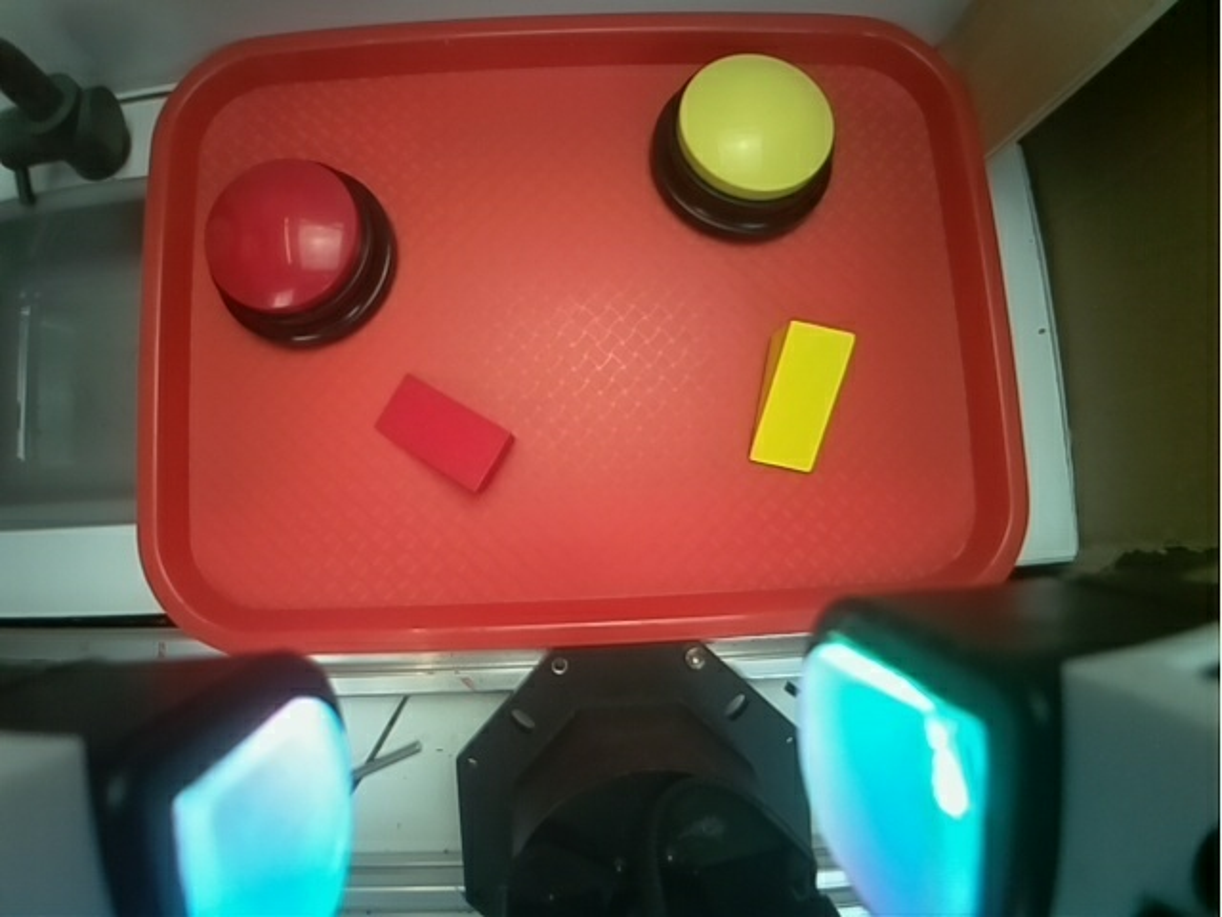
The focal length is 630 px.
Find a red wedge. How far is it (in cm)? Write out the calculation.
Position in the image: (443, 432)
Edges: (391, 400), (497, 468)
Size in pixels = √((497 − 391)² + (468 − 400)²) = 126 px
True size ≈ 6.5 cm
Depth = focal length × true size / size in pixels = 630 × 6.5 / 126 = 32.5 cm
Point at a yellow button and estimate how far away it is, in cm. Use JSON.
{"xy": [749, 128], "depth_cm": 30.5}
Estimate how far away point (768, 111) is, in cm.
30.5
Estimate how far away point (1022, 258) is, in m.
0.341
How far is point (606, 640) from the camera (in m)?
0.298
